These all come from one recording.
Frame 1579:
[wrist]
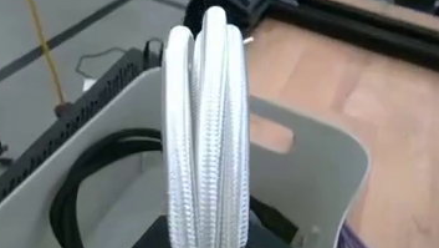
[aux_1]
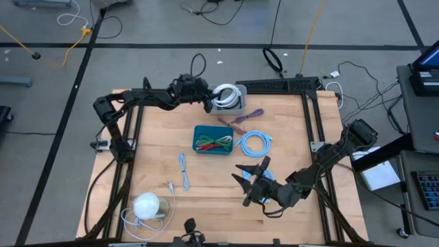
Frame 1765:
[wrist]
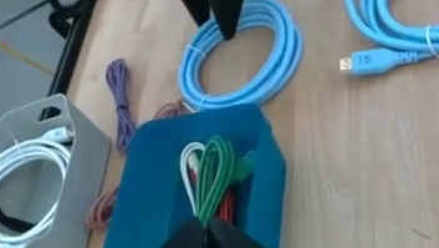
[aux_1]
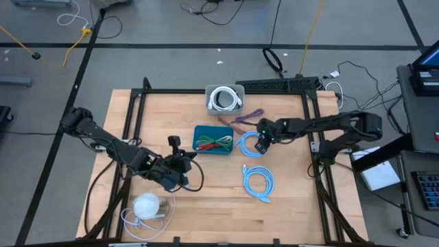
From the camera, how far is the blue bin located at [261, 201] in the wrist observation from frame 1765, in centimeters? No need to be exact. around 28 cm
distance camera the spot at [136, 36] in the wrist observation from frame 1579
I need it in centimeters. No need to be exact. around 223 cm
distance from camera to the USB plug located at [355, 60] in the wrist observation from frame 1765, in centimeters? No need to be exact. around 34 cm
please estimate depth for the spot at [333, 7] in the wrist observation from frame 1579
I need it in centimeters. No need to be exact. around 56 cm
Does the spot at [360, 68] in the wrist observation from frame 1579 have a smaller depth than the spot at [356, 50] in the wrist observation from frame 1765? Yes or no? no
